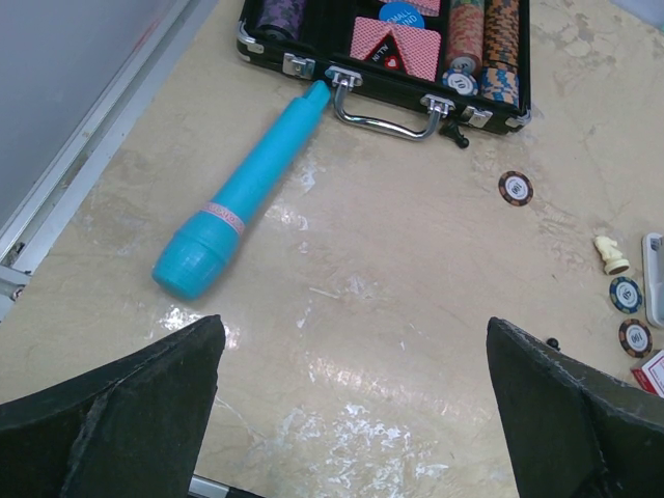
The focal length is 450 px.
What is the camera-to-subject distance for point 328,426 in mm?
351

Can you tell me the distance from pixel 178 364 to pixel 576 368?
95mm

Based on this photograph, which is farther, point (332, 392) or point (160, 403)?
point (332, 392)

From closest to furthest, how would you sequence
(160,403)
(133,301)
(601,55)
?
(160,403)
(133,301)
(601,55)

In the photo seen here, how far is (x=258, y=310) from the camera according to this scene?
1.215ft

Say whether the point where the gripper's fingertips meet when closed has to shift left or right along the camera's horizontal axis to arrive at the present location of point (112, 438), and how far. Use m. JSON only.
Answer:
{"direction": "left", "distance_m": 0.049}

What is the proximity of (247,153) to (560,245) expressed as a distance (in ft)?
1.068

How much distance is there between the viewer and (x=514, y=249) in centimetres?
43.1

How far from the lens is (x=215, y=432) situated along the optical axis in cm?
33.8

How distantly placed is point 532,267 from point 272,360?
0.876 ft

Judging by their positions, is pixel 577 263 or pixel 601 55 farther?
pixel 601 55

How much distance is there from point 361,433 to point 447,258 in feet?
0.569

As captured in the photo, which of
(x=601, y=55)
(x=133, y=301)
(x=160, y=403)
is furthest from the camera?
(x=601, y=55)

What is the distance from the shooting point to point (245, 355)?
358mm

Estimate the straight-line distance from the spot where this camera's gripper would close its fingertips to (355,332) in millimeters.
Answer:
234

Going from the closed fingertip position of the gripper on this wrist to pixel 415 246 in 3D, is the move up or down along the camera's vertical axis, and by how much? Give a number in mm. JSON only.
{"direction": "up", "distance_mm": 28}

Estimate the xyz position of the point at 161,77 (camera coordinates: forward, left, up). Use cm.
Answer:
(43.0, 15.6, 15.9)

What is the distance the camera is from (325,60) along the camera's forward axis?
0.411m

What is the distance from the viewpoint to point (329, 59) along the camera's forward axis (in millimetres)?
412

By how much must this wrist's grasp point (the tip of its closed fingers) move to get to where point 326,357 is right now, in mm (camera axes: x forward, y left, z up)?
(219, 12, -63)

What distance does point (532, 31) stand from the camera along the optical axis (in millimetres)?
532

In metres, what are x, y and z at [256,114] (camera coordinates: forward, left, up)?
(0.424, 0.069, 0.125)

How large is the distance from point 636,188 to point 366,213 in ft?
1.098

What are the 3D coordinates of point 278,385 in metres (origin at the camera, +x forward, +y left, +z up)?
(0.355, 0.041, -0.107)

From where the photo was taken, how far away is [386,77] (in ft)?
1.384

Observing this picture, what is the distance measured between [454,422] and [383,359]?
0.082 metres

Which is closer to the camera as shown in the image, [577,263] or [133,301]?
[133,301]
